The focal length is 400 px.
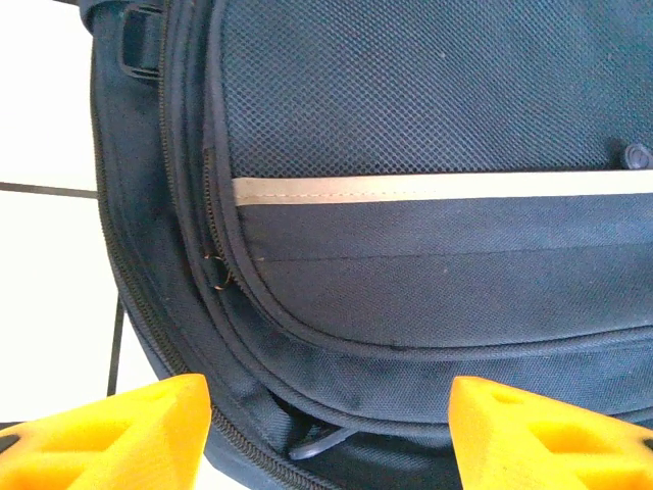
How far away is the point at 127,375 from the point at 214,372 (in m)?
0.071

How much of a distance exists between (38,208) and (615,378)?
24.9 cm

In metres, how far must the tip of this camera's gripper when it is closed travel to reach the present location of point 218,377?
0.052

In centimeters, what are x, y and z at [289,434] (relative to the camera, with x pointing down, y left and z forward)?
(6.3, 1.2, 13.5)

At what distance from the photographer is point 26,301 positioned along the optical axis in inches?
6.73

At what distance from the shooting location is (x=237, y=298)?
0.428 feet

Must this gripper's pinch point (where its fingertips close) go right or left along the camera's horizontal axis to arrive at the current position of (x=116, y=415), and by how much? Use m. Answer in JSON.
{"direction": "left", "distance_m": 0.039}

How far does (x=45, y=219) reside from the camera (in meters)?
0.179

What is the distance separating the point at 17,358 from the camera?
0.166m

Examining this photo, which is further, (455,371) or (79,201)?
(79,201)

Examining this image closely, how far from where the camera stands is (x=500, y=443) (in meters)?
0.069

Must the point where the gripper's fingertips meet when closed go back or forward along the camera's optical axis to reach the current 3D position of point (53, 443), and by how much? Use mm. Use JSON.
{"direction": "back", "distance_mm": 30}

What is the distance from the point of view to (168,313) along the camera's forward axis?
0.427 ft

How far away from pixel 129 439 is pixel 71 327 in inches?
5.31

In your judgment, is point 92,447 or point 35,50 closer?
point 92,447

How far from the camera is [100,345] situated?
17.6cm

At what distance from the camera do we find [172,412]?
0.246 feet

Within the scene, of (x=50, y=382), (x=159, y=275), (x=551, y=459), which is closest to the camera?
(x=551, y=459)

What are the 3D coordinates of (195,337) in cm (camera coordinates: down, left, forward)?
(2.9, 4.2, 13.0)

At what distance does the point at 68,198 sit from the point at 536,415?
19.9 centimetres

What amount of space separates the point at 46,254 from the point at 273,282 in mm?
118

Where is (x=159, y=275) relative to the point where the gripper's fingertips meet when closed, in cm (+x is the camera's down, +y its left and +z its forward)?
(-2.5, 5.6, 3.9)

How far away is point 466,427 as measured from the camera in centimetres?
8.4

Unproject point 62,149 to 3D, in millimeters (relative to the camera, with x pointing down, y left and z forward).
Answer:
(-46, 123, 187)

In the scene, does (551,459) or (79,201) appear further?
(79,201)

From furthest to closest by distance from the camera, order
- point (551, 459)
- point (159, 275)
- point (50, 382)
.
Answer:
point (50, 382), point (159, 275), point (551, 459)

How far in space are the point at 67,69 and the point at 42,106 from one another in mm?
23
